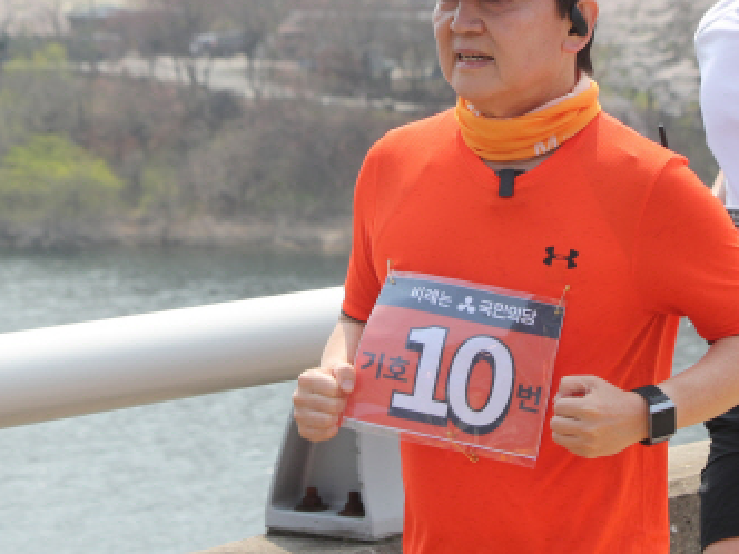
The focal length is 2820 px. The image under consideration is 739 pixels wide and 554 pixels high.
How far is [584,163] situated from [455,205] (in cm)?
20

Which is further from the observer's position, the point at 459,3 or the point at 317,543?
the point at 317,543

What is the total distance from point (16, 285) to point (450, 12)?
202ft

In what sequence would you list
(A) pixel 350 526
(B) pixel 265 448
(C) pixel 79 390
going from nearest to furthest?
1. (C) pixel 79 390
2. (A) pixel 350 526
3. (B) pixel 265 448

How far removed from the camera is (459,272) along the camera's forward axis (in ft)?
10.8

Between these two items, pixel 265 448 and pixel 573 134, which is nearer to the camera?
pixel 573 134

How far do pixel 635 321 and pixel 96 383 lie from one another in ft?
2.81

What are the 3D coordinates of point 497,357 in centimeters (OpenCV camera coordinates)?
(14, 9, 313)

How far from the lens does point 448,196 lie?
335 cm

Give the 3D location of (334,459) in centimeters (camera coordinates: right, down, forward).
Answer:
(-5, 29, 446)

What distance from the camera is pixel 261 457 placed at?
21.4 ft

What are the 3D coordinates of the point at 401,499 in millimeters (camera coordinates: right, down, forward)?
(51, 348, 4411)

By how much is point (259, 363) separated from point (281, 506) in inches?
19.5

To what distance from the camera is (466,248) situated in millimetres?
3285

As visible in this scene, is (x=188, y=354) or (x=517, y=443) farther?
(x=188, y=354)

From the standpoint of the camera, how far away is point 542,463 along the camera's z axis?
325cm

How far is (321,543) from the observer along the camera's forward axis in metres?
4.37

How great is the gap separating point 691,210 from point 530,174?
8.4 inches

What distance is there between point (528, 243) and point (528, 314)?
107 mm

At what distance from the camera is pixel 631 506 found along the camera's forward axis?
10.8ft

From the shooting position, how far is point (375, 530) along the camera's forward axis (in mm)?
4333

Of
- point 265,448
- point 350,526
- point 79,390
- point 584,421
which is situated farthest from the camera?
point 265,448

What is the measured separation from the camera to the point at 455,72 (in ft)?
10.5
